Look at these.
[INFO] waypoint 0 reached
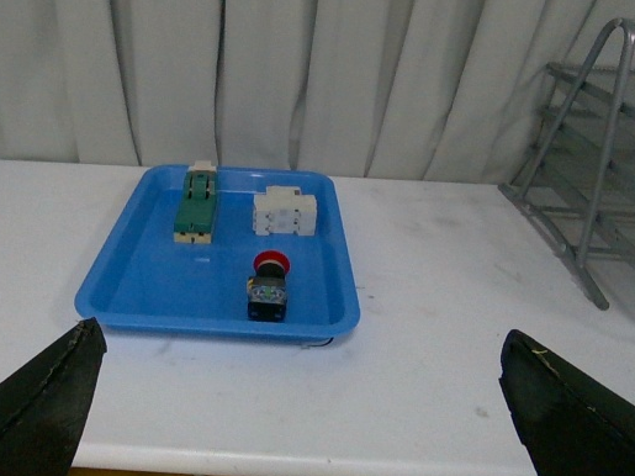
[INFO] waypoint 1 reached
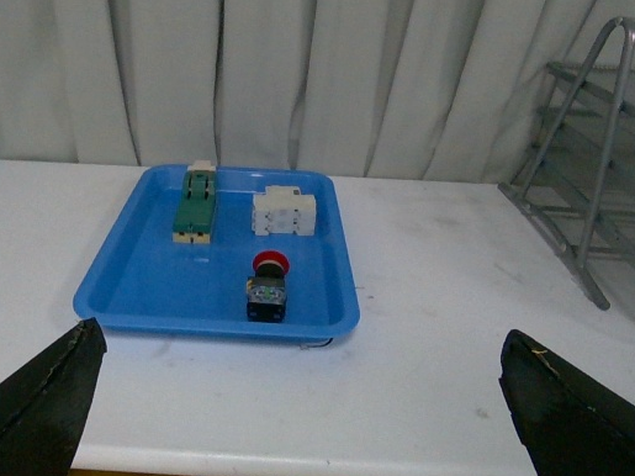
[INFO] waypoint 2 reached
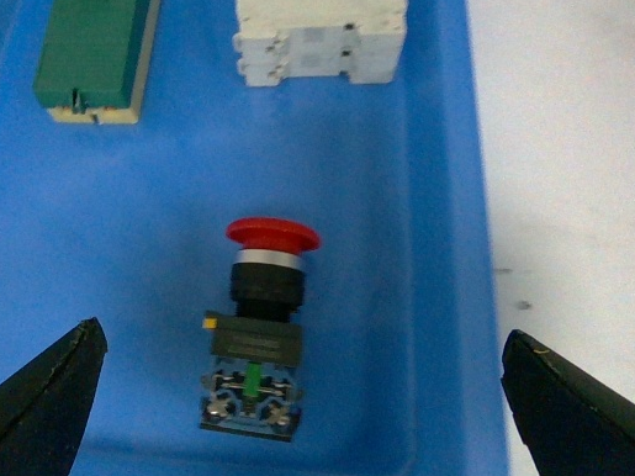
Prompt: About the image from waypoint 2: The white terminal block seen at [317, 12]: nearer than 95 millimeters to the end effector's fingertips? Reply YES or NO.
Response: NO.

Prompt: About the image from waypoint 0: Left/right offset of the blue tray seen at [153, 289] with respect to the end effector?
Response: 109 millimeters left.

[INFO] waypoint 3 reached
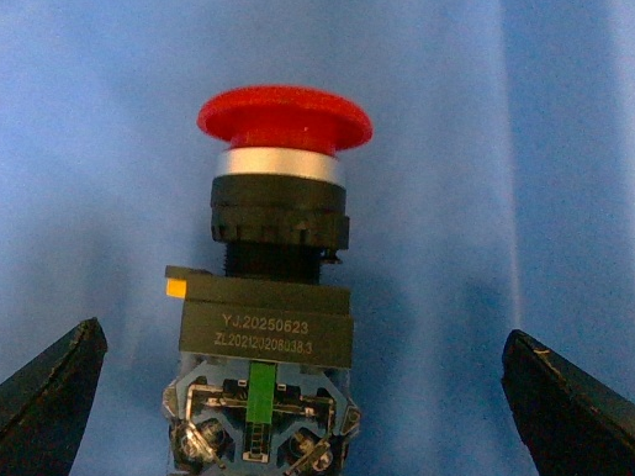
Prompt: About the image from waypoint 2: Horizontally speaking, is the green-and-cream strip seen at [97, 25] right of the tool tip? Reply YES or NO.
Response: NO.

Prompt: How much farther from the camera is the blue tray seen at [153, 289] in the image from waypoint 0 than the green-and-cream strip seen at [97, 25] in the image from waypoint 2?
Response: 283 millimeters.

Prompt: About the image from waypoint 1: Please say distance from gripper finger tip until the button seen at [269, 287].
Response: 368 millimeters.

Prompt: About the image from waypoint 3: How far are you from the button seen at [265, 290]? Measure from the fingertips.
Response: 15 millimeters.

